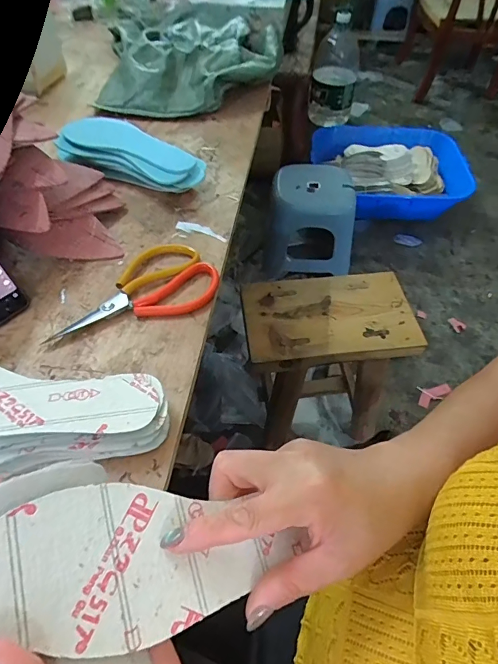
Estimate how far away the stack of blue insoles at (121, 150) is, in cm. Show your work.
Edges: (61, 129), (201, 183)
Real size ≈ 21.8 cm
Size in pixels = √((201 − 61)² + (183 − 129)²) = 150 px
Focal length ≈ 410 px
Distance = focal length × real size ÷ size in pixels = 410 × 21.8 ÷ 150 = 59.6 cm
